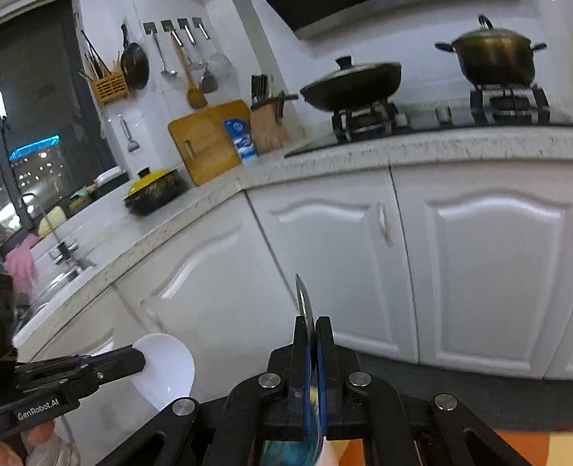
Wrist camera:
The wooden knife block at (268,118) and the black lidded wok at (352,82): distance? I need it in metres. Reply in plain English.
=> About 0.468 metres apart.
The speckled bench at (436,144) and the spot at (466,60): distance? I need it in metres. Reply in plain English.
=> About 0.342 metres apart.
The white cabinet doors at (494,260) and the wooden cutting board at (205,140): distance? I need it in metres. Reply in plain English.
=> About 1.014 metres apart.
